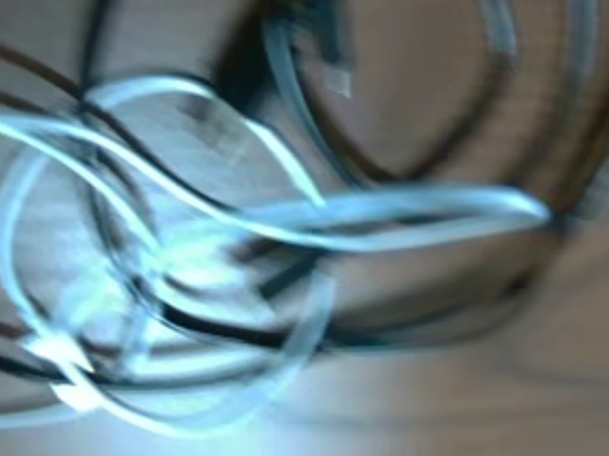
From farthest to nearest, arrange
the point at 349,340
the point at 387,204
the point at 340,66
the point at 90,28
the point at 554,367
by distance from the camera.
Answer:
the point at 554,367 > the point at 349,340 > the point at 387,204 > the point at 340,66 > the point at 90,28

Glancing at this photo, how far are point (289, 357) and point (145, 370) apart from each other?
0.047 metres

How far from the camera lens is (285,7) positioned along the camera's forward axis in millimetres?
172

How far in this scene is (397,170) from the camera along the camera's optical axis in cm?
20.4

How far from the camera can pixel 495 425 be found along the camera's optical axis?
270mm

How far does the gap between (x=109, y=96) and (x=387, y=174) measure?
81mm

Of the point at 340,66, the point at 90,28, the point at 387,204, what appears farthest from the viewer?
the point at 387,204

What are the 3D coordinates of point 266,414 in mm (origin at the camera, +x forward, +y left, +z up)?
(235, 14, -64)

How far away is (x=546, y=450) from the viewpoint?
287 mm

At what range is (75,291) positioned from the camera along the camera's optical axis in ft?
0.629

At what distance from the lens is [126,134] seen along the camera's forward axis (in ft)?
0.575

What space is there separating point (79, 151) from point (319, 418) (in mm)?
127

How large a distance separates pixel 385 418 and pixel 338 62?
0.133m

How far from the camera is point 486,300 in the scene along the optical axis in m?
0.237

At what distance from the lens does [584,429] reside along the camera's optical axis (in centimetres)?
28.7

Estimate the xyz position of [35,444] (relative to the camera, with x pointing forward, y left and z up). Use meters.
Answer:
(0.212, 0.087, -0.070)

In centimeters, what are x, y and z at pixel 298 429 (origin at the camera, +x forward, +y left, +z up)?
(24.2, 0.3, -7.2)

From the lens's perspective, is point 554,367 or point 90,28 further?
point 554,367

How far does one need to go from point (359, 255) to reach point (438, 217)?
0.087 feet

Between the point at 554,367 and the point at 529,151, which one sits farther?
the point at 554,367

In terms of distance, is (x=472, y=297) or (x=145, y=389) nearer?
(x=145, y=389)

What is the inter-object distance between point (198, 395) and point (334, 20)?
12.3cm

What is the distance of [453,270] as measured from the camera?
0.227m
